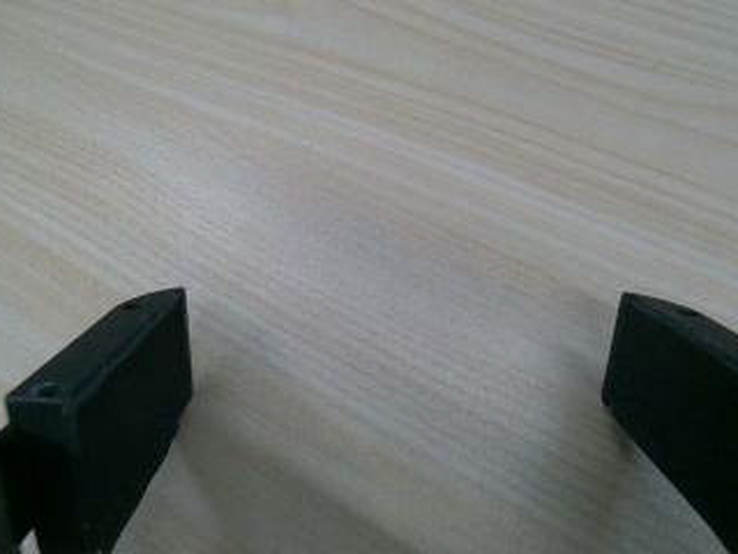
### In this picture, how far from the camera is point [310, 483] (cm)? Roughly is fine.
It's 10 cm away.

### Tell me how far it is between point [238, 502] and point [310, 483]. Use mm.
About 14 mm.

